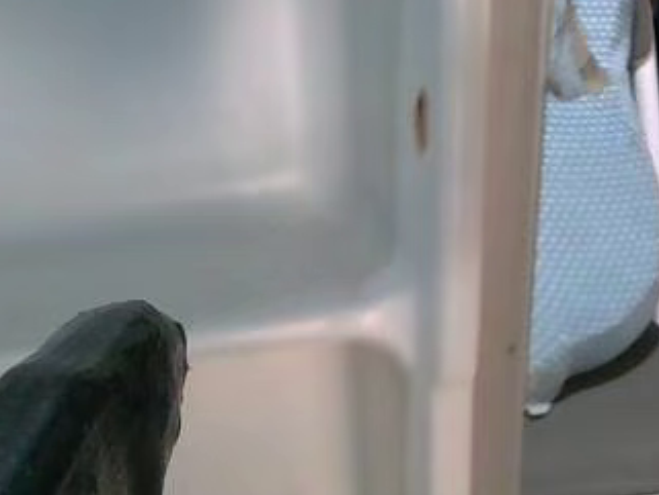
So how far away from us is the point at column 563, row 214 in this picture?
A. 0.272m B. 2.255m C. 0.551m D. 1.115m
C
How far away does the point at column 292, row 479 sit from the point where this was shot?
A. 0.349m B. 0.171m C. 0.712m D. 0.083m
A
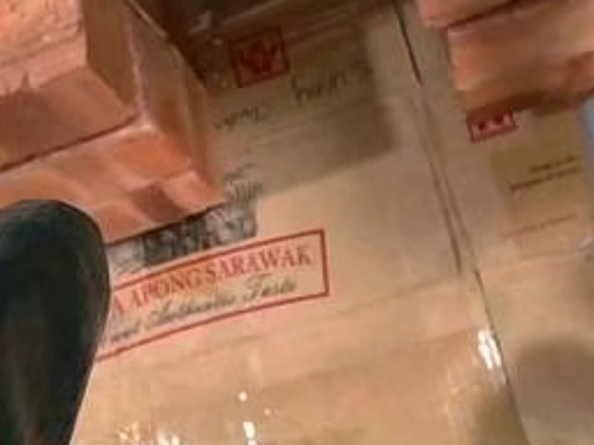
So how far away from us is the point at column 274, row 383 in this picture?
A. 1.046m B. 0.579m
B
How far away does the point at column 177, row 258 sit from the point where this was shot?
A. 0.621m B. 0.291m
A
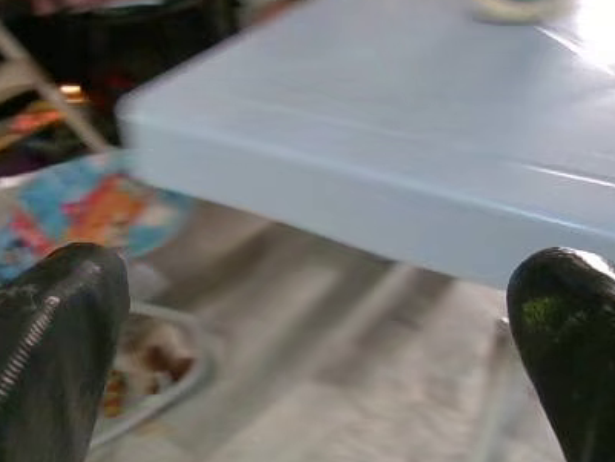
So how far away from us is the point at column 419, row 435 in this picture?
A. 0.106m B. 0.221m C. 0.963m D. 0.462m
C
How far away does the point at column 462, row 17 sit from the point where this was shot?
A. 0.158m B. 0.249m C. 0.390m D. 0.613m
C
